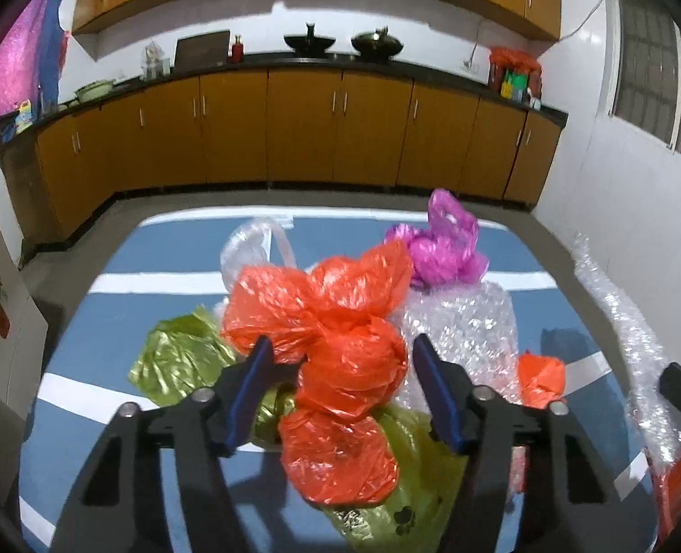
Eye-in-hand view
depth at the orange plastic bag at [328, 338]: 11.8 centimeters.
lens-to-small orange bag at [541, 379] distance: 10.7 centimeters.
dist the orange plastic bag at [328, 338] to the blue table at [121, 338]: 19.0 centimeters.
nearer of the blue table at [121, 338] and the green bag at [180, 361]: The green bag.
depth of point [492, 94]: 117.5 centimeters.
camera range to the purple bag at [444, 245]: 23.6 centimeters.
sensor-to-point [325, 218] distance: 33.8 centimeters.
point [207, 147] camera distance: 130.7 centimeters.
